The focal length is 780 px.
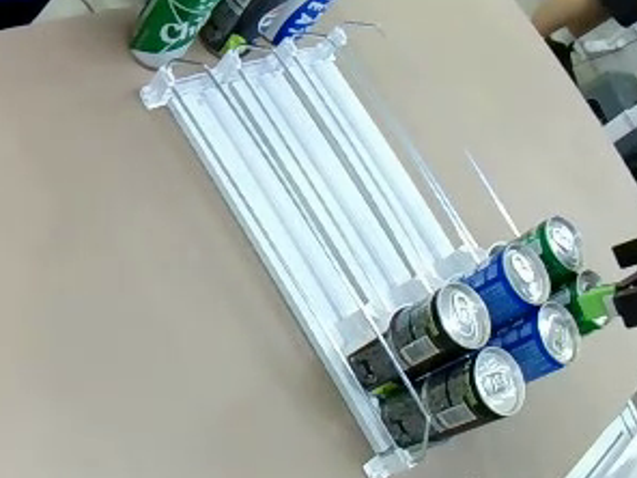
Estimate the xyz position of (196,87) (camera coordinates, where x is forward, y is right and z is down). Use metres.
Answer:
(0.675, -0.105, -0.135)

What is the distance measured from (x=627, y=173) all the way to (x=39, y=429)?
932mm

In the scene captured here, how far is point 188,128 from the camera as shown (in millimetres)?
653

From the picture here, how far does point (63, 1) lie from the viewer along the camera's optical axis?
1.845m

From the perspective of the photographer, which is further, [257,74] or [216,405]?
[257,74]

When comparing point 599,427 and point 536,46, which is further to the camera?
point 536,46

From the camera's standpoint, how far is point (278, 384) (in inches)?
23.55

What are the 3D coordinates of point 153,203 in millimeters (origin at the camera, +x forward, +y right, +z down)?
(605, -129, -29)

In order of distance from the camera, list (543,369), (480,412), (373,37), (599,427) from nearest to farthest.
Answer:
(480,412) → (543,369) → (599,427) → (373,37)

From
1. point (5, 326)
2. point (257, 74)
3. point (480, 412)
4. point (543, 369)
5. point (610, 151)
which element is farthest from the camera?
point (610, 151)

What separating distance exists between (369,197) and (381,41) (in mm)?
234

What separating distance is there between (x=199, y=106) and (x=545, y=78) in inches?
23.99

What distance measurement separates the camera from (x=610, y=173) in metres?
1.072

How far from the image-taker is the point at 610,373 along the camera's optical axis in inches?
34.13

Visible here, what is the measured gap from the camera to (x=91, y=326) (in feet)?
1.738

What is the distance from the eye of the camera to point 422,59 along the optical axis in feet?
3.003

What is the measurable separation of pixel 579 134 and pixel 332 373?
0.626 meters

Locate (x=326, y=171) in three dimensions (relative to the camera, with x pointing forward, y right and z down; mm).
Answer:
(723, 8, -63)

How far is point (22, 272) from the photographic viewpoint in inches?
20.35

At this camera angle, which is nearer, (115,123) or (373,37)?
(115,123)

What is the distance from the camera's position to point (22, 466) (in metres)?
0.459

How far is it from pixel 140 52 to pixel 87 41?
0.157 ft

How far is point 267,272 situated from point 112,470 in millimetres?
216
